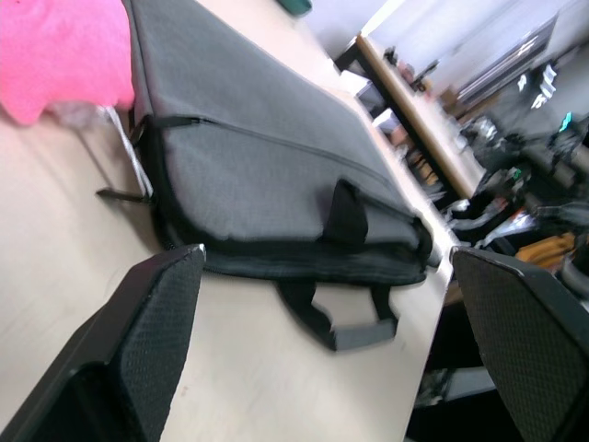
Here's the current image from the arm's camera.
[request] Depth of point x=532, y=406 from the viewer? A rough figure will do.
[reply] 7 cm, roughly.
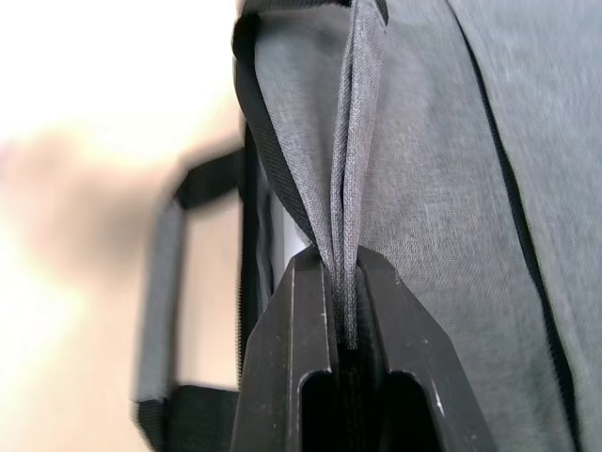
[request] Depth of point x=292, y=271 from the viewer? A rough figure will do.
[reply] 8 cm, roughly.
